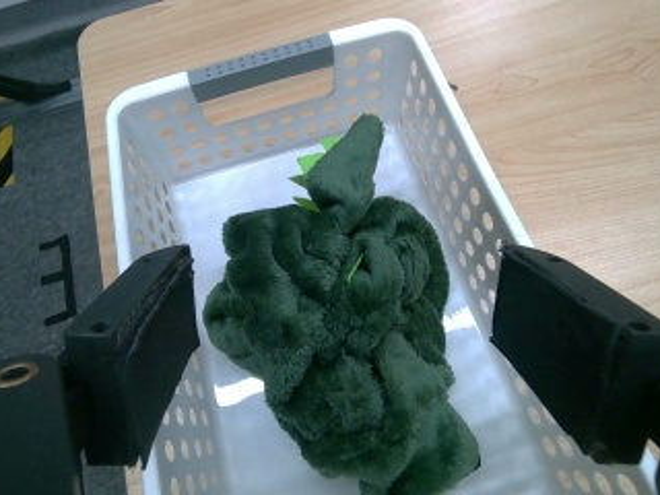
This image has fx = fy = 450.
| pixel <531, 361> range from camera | 0.09m. |
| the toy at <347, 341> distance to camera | 0.17m. |
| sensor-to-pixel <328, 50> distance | 0.24m. |
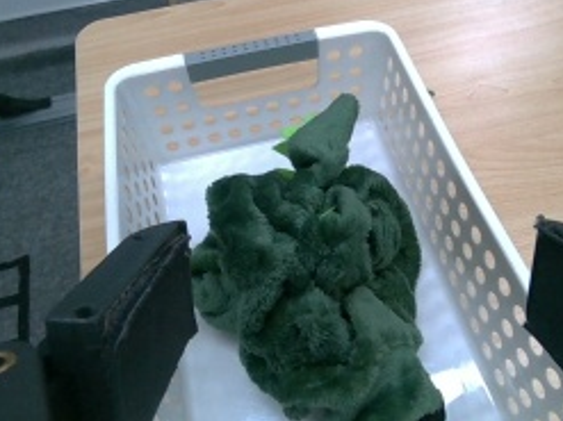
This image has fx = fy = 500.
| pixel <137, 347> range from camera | 0.07m. |
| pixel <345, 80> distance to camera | 0.32m. |
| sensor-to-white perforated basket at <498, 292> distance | 0.22m. |
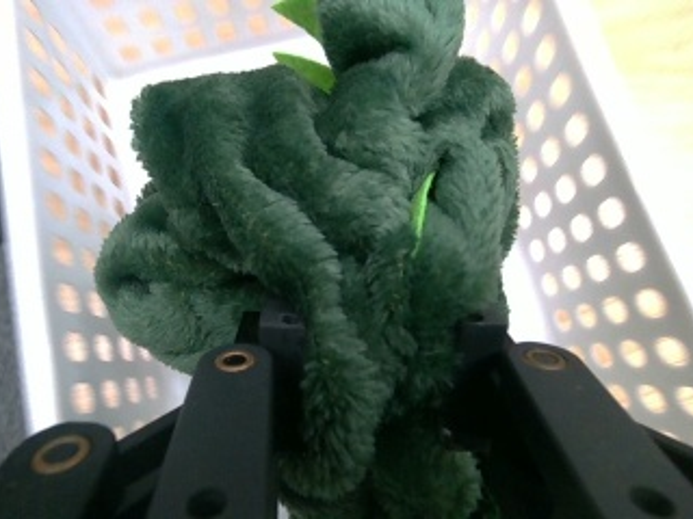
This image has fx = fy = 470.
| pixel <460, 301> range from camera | 0.08m. |
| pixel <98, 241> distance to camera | 0.15m. |
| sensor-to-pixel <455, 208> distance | 0.08m. |
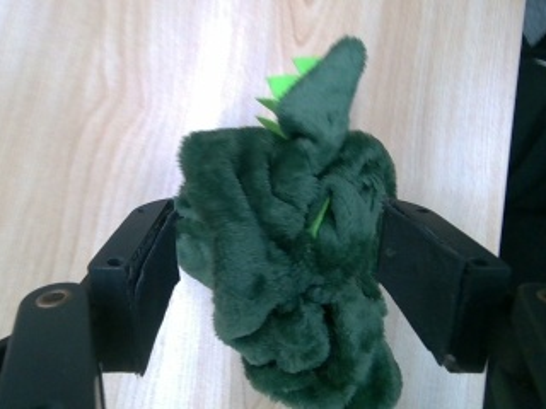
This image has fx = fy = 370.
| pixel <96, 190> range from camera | 0.22m. |
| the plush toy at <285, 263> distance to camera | 0.12m. |
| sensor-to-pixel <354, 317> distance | 0.12m. |
